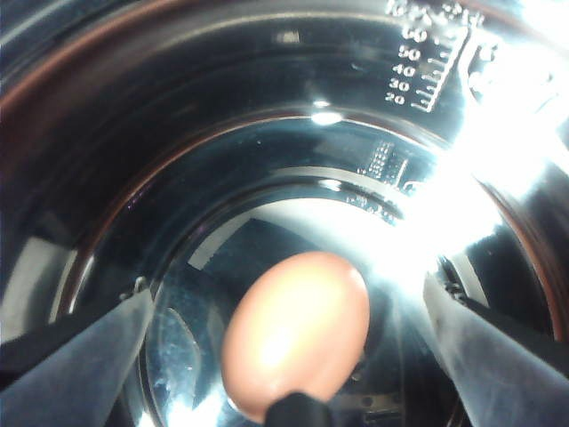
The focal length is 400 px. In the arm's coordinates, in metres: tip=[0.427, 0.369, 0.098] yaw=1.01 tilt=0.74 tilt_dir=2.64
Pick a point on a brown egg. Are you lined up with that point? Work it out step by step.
Brown egg: at (298, 334)
Spot straight below the gripper: (291, 289)
Error right in the picture ≈ 0.003 m
Error up in the picture ≈ -0.016 m
Picture right, in the arm's axes = (cos(yaw), sin(yaw)) = (cos(1.01), sin(1.01)) = (0.532, 0.847)
Picture up, in the arm's axes = (-sin(yaw), cos(yaw)) = (-0.847, 0.532)
Move = error right × picture right + error up × picture up = 0.003 × (0.532, 0.847) + (-0.016) × (-0.847, 0.532) = (0.015, -0.006) m
Goal = tip + move = (0.427, 0.369) + (0.015, -0.006) = (0.442, 0.363) m
Length of the move = √(0.015² + (-0.006)²) = 0.016 m
Lined up (within 0.02 m)? 0.016 < 0.02, so yes
